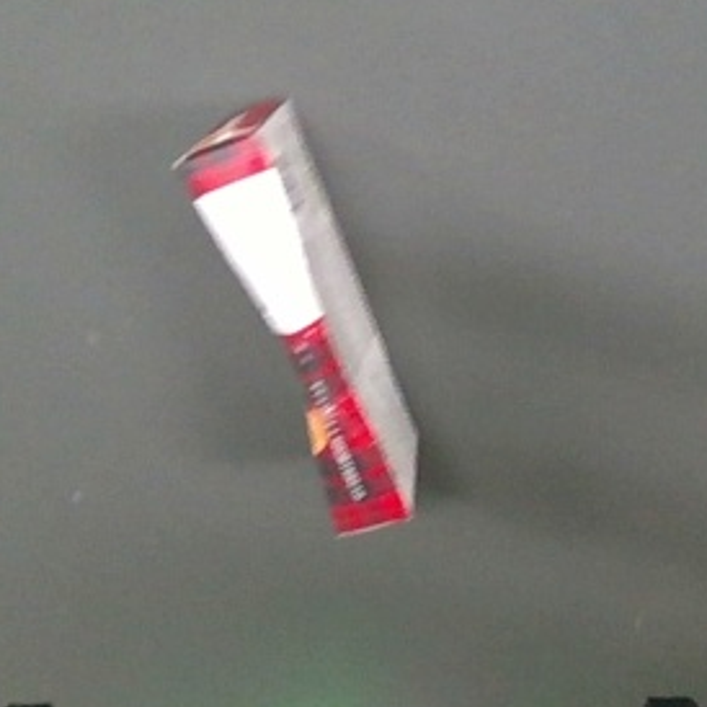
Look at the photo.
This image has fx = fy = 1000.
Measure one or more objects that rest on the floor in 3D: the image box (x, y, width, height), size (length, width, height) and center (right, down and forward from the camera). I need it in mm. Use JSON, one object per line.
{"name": "red and white box", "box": [175, 98, 243, 436], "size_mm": [213, 45, 109], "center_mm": [-17, -25, 534]}

